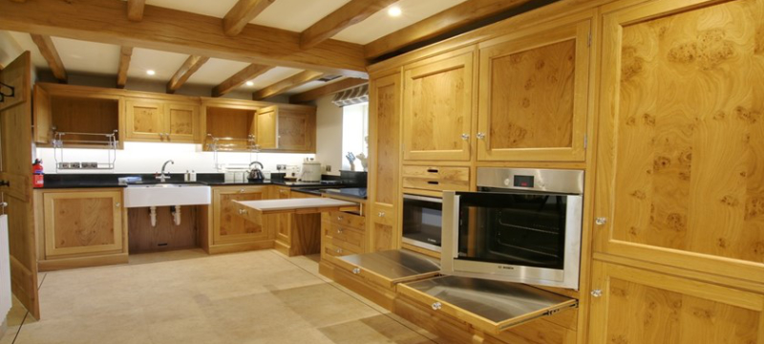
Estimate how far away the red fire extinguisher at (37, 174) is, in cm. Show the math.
Endpoints: (38, 158), (38, 187)
Actual span ≈ 28.8 cm
Span in the image = 187 - 158 = 29 px
Focal length ≈ 410 px
Depth = focal length × actual span / span in the image = 410 × 28.8 / 29 = 407.2 cm
